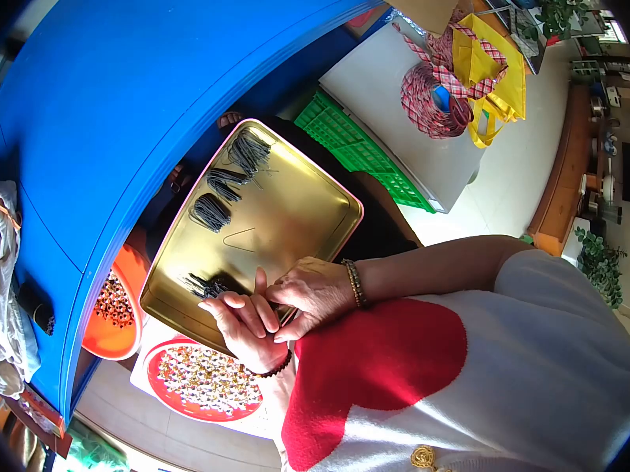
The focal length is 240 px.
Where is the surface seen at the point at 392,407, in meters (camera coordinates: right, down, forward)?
(0.054, 0.118, 0.130)

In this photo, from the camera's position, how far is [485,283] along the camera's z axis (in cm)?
20.8

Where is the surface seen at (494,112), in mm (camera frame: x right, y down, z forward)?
(550, -383, 516)

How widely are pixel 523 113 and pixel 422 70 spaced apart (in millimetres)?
353

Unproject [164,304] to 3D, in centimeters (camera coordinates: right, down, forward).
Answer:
(-23.8, 10.7, 31.7)

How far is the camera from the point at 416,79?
42.4cm

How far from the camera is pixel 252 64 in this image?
22.3 centimetres

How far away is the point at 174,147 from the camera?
9.10 inches

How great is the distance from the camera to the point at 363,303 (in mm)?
258

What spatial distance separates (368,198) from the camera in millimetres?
457

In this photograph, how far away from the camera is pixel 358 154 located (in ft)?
2.222

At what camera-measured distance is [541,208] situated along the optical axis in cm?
132.3

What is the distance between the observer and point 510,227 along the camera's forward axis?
1236 millimetres
